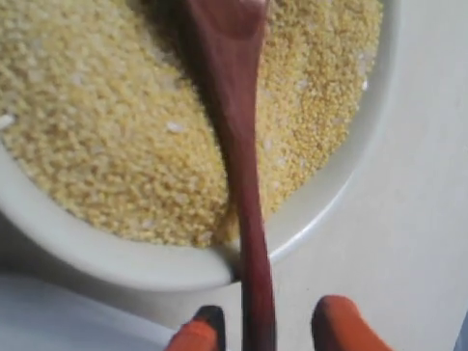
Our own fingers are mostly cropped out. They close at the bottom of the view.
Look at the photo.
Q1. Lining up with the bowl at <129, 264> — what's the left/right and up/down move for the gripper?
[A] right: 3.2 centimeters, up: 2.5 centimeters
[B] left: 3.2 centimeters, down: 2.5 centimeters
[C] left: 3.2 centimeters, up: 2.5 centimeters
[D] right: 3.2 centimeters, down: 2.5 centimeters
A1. [C]

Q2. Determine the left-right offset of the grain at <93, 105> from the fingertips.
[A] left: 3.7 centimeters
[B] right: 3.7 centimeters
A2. [A]

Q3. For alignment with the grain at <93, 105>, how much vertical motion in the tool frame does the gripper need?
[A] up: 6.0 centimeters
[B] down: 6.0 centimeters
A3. [A]

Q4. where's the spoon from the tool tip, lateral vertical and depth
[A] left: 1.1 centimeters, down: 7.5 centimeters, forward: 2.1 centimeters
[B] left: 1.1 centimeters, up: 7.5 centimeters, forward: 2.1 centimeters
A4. [B]

